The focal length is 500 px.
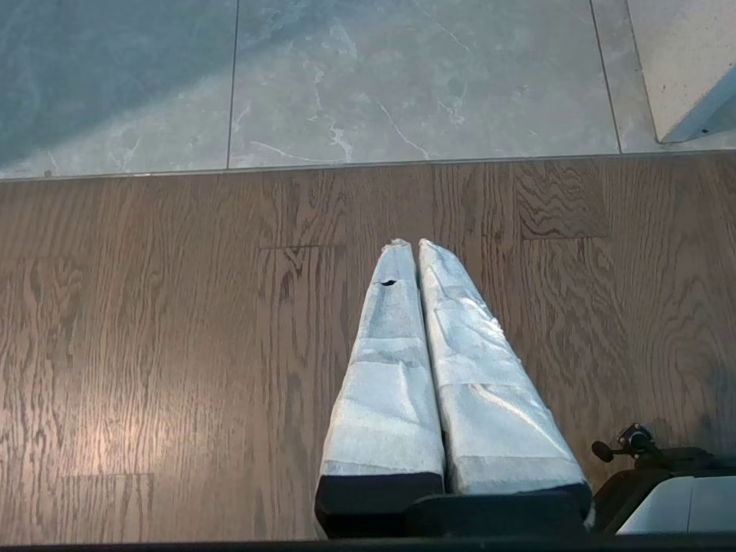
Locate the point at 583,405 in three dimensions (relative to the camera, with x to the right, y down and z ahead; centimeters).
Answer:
(29.4, 17.8, 67.9)

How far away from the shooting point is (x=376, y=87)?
32.94 inches

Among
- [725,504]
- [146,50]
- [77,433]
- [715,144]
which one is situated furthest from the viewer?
[146,50]

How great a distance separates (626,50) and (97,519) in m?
1.079

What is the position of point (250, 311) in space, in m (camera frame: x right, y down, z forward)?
(-0.172, 0.052, 0.723)

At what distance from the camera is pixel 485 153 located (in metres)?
0.794

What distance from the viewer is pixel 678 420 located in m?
0.670

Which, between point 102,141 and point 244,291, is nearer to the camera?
point 244,291

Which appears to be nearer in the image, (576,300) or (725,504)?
(725,504)

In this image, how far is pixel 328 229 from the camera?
0.761 metres

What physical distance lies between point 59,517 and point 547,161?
0.861m

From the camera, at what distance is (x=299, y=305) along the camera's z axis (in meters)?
0.725

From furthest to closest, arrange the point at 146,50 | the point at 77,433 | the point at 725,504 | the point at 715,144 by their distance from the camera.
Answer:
the point at 146,50 → the point at 715,144 → the point at 77,433 → the point at 725,504

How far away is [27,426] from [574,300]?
790 millimetres

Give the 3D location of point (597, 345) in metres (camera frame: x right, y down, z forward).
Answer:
(0.324, 0.099, 0.702)

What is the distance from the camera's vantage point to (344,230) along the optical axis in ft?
2.493

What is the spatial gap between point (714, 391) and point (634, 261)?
0.207m

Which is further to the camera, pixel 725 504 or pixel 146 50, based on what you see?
pixel 146 50

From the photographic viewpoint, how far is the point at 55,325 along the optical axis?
2.369 feet

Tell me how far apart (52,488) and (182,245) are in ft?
1.218

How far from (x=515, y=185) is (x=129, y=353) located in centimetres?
62.6

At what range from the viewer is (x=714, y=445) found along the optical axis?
0.657 m

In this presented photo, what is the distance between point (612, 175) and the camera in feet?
2.549
